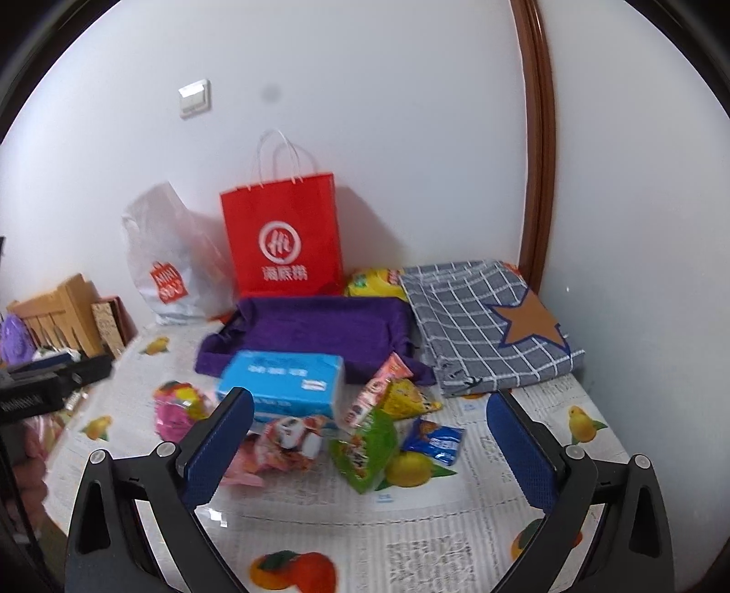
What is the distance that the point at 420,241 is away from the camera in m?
0.641

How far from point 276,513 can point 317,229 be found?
45.5cm

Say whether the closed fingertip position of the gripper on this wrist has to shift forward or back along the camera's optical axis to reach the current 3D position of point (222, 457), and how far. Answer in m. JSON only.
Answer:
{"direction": "back", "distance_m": 0.053}

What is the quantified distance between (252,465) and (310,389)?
0.367 ft

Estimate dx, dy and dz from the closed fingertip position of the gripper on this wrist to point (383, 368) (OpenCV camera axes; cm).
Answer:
(1.5, 4.1, 23.9)

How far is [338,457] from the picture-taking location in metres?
0.272

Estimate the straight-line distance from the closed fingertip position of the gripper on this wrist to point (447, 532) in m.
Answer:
0.199

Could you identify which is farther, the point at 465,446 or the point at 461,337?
the point at 461,337

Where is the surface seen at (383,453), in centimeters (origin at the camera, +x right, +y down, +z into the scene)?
(1.3, 14.6, 26.2)

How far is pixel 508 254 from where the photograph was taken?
65.7cm

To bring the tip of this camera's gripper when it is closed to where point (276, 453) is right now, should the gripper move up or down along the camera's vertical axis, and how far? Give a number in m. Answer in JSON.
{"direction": "down", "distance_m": 0.114}

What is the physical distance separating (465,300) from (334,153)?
1.357 ft

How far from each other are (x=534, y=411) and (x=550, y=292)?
1.287 feet

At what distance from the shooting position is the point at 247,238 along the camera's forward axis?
1.685 ft

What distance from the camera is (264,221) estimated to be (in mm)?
495

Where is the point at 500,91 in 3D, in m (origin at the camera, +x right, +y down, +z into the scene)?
(0.299, -0.504, 0.449)

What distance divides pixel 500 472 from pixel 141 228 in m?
0.702

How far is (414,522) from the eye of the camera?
0.689 feet

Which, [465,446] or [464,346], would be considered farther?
[464,346]

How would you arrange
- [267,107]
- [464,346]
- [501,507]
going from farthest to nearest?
[267,107], [464,346], [501,507]

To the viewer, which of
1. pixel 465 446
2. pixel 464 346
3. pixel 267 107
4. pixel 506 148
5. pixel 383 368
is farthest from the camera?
pixel 506 148

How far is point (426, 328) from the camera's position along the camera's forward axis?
1.395 feet

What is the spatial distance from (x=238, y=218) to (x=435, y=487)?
0.547 meters

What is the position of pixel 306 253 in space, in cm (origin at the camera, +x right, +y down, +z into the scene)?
(-12.4, -11.0, 52.8)

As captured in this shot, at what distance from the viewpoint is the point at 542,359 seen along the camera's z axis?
14.64 inches

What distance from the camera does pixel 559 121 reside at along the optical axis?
1.348 ft

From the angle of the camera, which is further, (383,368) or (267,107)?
(267,107)
